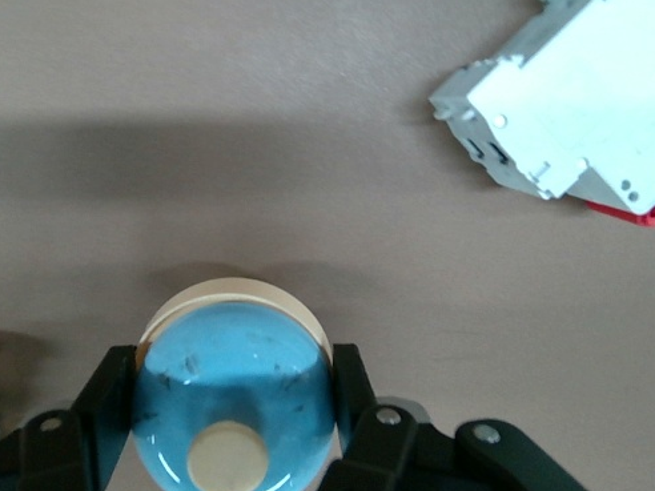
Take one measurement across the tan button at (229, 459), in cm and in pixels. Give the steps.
True span ≈ 1.9 cm
Opposite edges: (188, 459), (268, 459)
Span in the image = 268 − 188 = 80 px
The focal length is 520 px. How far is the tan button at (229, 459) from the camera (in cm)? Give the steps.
Distance from the camera = focal length × true span / span in the image = 520 × 1.9 / 80 = 12.3 cm
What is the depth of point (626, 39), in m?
0.15
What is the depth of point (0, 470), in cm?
10.4
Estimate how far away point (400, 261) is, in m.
0.19
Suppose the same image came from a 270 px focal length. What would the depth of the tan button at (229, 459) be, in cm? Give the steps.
Distance from the camera = focal length × true span / span in the image = 270 × 1.9 / 80 = 6.4 cm
